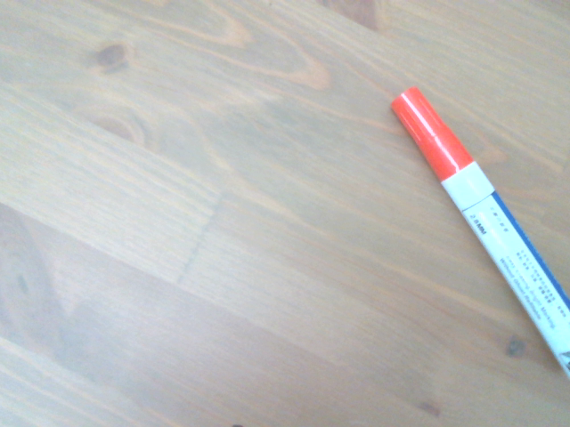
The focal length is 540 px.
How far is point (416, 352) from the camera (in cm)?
22.4
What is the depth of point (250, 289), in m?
0.221
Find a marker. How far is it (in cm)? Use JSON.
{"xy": [541, 295], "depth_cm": 21.4}
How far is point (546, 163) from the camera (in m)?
0.238
